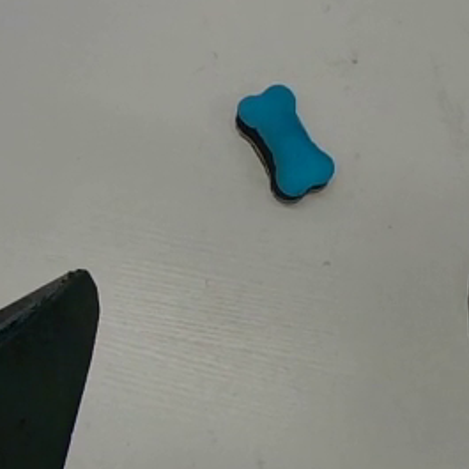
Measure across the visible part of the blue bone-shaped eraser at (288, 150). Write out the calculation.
True size ≈ 7.0 cm
Endpoints: (258, 95), (311, 191)
Size in the image = √((311 − 258)² + (191 − 95)²) = 110 px
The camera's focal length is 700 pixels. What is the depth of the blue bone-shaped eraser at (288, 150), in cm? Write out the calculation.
Depth = focal length × true size / size in the image = 700 × 7.0 / 110 = 44.5 cm
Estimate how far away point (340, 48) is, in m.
0.481
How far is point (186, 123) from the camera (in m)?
0.446
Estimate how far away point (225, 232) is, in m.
0.429
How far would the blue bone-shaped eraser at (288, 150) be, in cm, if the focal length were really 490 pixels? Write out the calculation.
Depth = focal length × true size / size in the image = 490 × 7.0 / 110 = 31.2 cm
